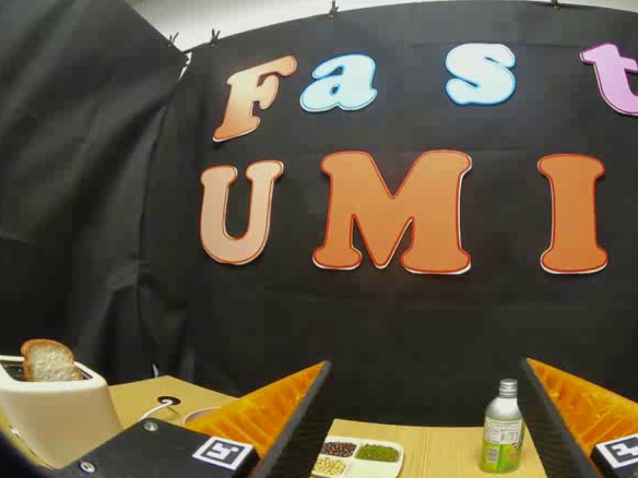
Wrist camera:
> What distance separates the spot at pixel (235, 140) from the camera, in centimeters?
The camera is 115.3 centimeters from the spot at pixel (235, 140).
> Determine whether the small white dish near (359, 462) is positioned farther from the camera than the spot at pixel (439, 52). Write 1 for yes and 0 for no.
0
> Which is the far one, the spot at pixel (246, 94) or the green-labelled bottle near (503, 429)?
The spot at pixel (246, 94) is the farther one.
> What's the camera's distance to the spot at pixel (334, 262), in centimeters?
88.2 centimeters from the camera.
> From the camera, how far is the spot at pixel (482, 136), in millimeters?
About 797 millimeters from the camera.
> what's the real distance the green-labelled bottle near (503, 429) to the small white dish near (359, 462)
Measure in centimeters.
They're about 23.2 centimeters apart.
